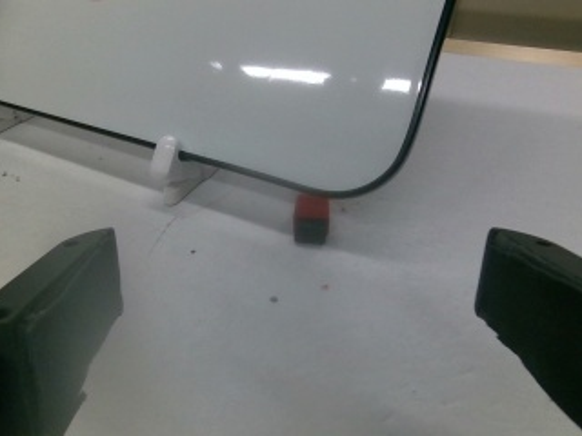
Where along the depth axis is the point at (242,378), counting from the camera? 0.139 m
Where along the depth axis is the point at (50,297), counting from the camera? 0.062 m
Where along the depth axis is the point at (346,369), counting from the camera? 0.142 m
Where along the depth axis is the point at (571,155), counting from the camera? 0.235 m
